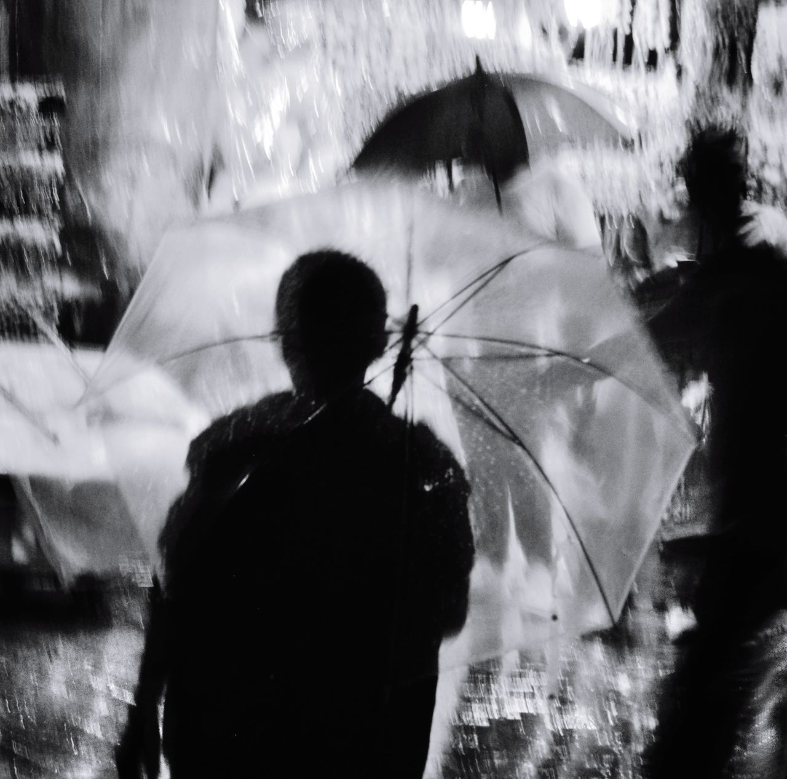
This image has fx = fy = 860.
Could you tell me how long the umbrella rib near (540, 472) is in the real world in metres? Answer: about 0.52 meters
For my lab report, what is the width of the transparent umbrella near (458, 373) in metres? Answer: about 0.87 meters
what depth is the transparent umbrella near (458, 373) at
Answer in metres. Answer: about 1.33 meters
Tell me how far into the scene the umbrella rib near (540, 472) sits, measured from the camera. Answer in metres. Answer: about 1.35 meters
